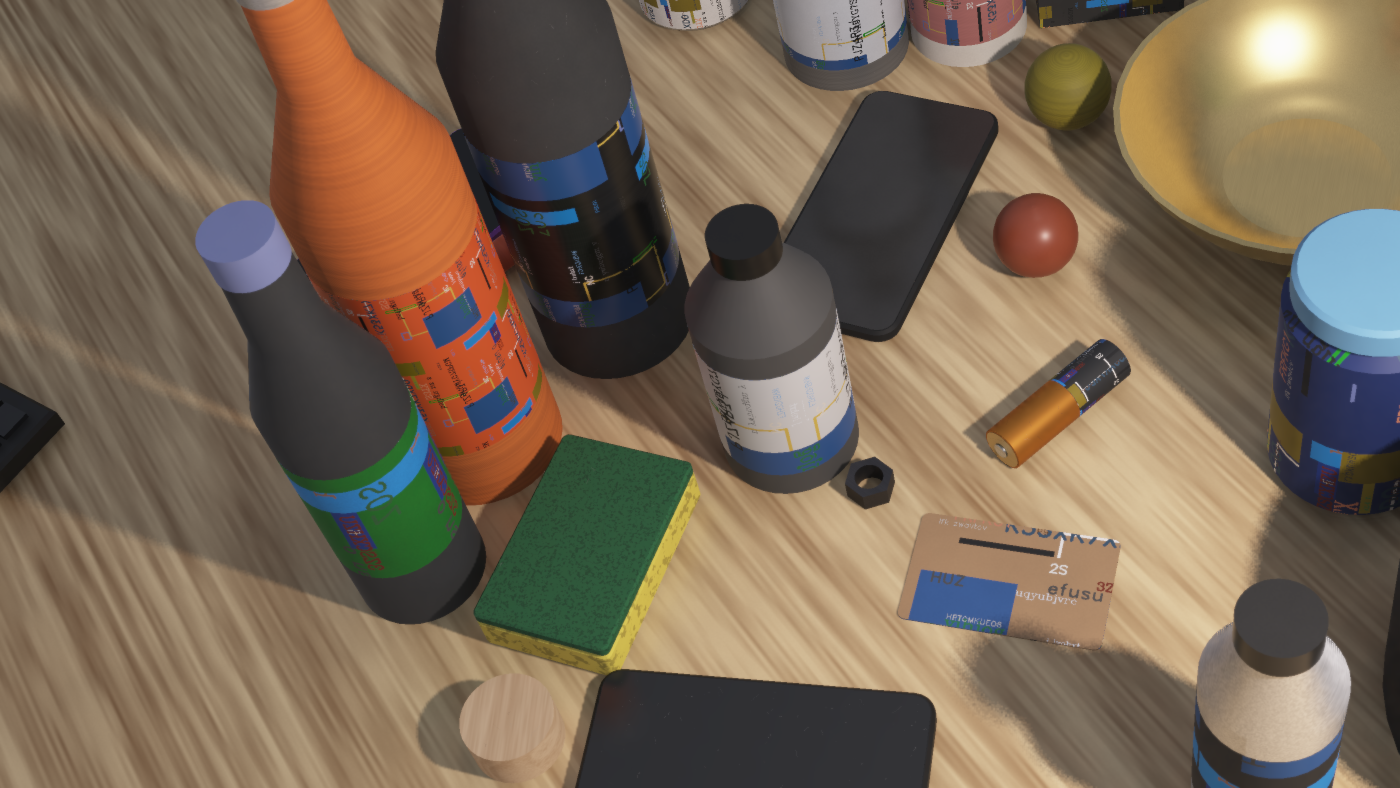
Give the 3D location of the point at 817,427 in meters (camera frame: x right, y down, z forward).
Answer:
(0.051, 0.014, 0.819)

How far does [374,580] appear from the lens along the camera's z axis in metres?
0.818

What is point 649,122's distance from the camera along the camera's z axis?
3.319ft

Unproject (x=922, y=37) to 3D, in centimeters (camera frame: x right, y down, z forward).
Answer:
(11.7, -18.7, 99.4)

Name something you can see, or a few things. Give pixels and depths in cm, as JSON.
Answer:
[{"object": "cylinder", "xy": [512, 728], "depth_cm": 78.1}, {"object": "ball", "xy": [1068, 86], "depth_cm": 92.1}]

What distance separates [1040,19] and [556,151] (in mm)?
330

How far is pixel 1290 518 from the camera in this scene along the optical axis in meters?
0.798

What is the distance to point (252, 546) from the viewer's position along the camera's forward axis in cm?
88.8

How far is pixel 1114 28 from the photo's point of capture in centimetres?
99.1

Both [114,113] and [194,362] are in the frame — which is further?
[114,113]

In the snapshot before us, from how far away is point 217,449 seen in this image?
3.045ft

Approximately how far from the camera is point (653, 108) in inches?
40.06

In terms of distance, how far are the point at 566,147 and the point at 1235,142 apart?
1.132ft

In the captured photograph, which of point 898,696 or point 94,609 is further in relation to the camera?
point 94,609

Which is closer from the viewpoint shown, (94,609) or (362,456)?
(362,456)

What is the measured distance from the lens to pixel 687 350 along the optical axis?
35.92 inches

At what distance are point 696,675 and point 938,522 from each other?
0.415 ft

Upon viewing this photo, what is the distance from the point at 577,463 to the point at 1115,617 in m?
0.245
